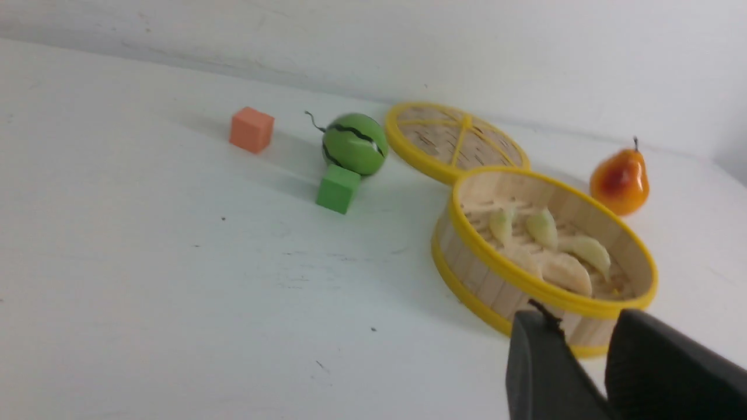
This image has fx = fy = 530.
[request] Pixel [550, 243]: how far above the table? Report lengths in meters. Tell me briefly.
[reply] It's 0.033 meters up.
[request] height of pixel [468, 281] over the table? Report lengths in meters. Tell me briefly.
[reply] Its height is 0.021 meters.
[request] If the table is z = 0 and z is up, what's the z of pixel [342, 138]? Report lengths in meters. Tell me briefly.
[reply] Its height is 0.057 meters.
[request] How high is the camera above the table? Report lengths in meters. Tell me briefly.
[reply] The camera is at 0.318 meters.
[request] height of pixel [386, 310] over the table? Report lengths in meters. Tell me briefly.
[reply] It's 0.000 meters up.
